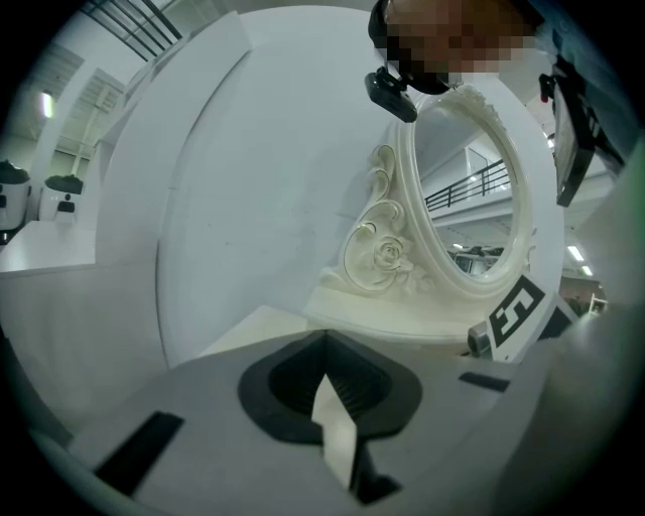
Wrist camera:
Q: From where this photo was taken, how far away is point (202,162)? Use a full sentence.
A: The distance between the lens and point (202,162) is 38.0 cm.
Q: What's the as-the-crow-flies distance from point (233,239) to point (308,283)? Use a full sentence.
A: Between point (233,239) and point (308,283), the distance is 23.6 cm.
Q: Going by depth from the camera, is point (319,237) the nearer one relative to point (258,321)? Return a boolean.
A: false
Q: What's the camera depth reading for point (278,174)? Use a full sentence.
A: Relative to the camera, point (278,174) sits at a depth of 35.0 cm.
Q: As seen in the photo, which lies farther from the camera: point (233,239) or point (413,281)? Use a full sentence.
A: Comparing how far point (233,239) and point (413,281) are from the camera, the farther is point (233,239).
